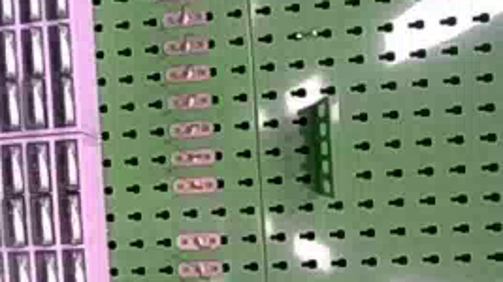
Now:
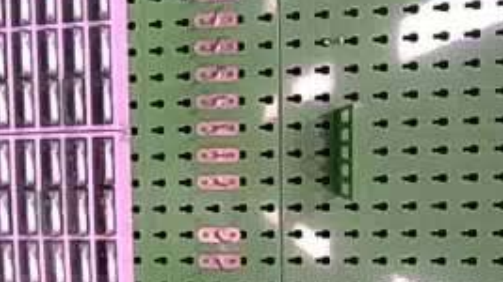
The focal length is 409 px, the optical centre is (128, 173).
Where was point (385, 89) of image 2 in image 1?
[362, 81]
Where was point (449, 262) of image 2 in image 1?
[442, 260]
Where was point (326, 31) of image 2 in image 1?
[298, 24]
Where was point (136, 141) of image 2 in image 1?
[107, 147]
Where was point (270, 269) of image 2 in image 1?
[254, 276]
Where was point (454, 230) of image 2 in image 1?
[445, 226]
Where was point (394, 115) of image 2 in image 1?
[374, 108]
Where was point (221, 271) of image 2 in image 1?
[202, 280]
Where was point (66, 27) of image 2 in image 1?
[24, 27]
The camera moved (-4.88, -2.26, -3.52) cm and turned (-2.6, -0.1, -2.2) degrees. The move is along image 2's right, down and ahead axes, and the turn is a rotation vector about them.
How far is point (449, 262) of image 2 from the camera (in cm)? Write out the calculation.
Match in image 1: (442, 260)
Lens distortion: too large to triangulate
Depth ~ 71.7 cm
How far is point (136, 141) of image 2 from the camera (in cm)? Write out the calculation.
Match in image 1: (107, 147)
Lens distortion: small
Without the rotation = (107, 147) rotated by (2.6, 0.1, 2.2) degrees = (109, 128)
Shift in x = 109 - 136 = -27 px
Pixels from centre = 109 - 128 = -19 px
Depth = (focal length * move right - pixels from centre * move ahead) / shift = (409 * (-4.88) - (-19) * (-3.52)) / (-27) = (-1995.92 - 66.88) / (-27) = -2062.8 / (-27) = 76.4 cm
